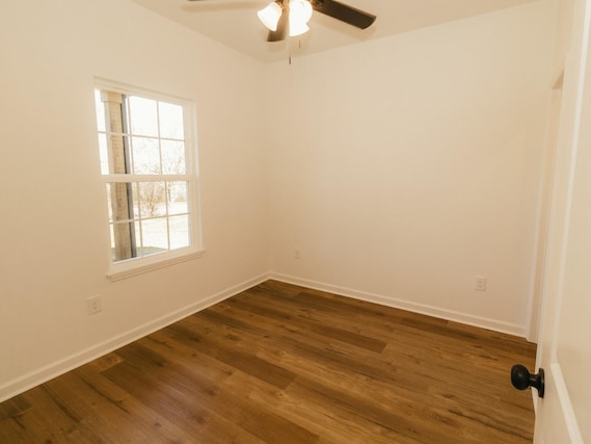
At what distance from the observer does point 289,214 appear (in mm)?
3778

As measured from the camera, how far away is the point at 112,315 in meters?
2.46

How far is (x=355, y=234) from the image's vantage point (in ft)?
10.8

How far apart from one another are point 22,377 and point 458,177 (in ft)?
11.6

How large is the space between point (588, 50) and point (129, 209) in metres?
2.99

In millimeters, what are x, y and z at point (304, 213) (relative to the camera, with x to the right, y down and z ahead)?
(117, -99, 3647)

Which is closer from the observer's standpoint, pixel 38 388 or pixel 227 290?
pixel 38 388

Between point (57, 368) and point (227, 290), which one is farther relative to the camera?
point (227, 290)

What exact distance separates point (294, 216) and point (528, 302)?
2439mm

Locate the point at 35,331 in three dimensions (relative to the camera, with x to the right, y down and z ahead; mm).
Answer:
(-1688, 711, 2073)

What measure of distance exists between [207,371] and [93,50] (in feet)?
7.83

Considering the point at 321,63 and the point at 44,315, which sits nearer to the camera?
the point at 44,315

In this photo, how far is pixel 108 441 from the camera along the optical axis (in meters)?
1.64

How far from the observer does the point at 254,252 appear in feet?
12.5

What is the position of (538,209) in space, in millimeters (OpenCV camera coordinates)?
(1923, -98, 2338)

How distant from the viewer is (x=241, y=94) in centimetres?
341

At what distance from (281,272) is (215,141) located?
1784mm

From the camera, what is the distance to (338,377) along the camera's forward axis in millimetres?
2075

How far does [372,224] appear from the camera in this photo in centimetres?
317

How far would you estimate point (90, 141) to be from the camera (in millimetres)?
2236

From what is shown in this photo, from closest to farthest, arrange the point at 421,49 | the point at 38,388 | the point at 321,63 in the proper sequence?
the point at 38,388
the point at 421,49
the point at 321,63

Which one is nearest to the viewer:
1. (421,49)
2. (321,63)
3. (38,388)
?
(38,388)

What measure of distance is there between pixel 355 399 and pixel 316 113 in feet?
9.01
